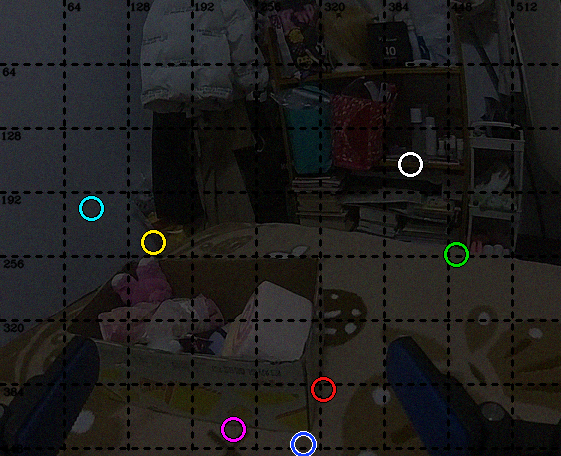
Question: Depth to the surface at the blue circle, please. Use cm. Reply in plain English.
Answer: About 27.2 cm from the camera.

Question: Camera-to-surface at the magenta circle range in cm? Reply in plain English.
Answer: Approximately 29.4 cm.

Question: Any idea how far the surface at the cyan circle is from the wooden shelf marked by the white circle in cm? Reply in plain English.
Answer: Best guess: 122.8 cm.

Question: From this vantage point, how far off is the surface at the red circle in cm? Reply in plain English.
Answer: It's roughly 33.2 cm from the lens.

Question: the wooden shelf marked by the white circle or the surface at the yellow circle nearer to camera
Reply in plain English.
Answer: The wooden shelf marked by the white circle sits closer.

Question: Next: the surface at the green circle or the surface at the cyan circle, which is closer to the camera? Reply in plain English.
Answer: That's the surface at the green circle.

